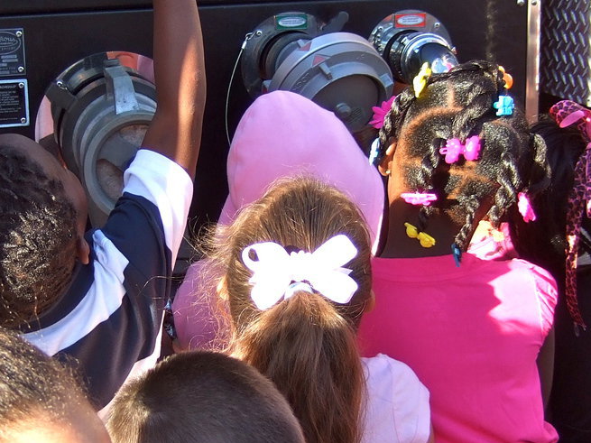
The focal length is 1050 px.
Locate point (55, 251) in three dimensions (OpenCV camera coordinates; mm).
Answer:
(-363, 45, 1563)

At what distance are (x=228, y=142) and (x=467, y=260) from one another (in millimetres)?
1015

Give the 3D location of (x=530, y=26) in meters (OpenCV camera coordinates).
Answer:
(0.65, -0.54, 2.97)

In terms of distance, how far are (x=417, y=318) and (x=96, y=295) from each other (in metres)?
0.60

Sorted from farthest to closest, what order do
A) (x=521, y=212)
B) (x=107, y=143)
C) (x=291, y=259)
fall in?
(x=107, y=143) > (x=521, y=212) > (x=291, y=259)

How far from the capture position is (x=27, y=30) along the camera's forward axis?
8.47 ft

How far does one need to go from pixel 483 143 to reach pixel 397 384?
0.55 meters

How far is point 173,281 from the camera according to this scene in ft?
9.25

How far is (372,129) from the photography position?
281 centimetres

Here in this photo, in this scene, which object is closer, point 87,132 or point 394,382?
point 394,382

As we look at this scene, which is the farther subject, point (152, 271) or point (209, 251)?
point (209, 251)

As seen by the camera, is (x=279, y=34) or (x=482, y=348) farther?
(x=279, y=34)

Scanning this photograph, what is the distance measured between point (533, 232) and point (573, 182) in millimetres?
150

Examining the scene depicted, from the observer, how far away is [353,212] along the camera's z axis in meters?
1.79

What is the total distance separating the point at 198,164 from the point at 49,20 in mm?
547

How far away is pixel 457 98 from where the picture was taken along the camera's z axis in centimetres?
225

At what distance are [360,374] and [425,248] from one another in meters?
0.46

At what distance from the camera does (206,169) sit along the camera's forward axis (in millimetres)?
2832

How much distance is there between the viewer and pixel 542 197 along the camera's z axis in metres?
2.20

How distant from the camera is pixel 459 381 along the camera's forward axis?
1887 mm

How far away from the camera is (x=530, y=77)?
3.00 metres

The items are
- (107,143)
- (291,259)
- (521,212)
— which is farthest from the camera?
(107,143)

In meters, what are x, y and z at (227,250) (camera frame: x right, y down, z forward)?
(-0.12, 0.05, 1.80)
